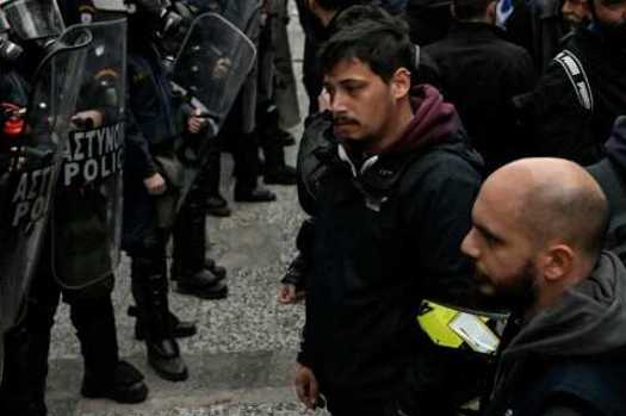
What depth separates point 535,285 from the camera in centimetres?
213

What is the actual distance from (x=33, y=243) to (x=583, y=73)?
1968mm

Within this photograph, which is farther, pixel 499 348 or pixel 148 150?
pixel 148 150

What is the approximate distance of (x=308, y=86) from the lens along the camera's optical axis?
21.4 ft

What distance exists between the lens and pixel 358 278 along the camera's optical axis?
9.70 ft

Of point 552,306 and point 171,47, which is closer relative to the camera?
point 552,306

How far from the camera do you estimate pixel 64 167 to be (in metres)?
4.55

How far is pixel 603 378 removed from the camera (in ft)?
6.33

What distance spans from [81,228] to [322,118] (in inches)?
55.3

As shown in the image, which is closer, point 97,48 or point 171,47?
point 97,48

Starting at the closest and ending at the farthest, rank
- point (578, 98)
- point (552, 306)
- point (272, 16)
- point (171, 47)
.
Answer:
point (552, 306) < point (578, 98) < point (171, 47) < point (272, 16)

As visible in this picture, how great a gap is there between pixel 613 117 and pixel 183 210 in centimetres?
312

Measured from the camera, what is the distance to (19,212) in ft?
13.2

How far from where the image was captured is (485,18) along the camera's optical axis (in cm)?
510

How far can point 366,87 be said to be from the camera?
9.59 ft

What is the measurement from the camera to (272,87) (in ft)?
30.1

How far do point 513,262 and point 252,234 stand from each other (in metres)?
5.88

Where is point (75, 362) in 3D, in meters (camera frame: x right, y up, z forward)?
(-1.16, -0.76, 5.91)

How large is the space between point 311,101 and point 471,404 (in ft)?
13.0

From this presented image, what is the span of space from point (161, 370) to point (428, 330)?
10.5ft

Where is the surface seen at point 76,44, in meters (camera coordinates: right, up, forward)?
(-0.82, 0.57, 4.19)

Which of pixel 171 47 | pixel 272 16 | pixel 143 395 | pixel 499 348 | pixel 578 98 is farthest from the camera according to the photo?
pixel 272 16

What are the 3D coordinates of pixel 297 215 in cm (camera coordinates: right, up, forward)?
(-11, -5, 837)
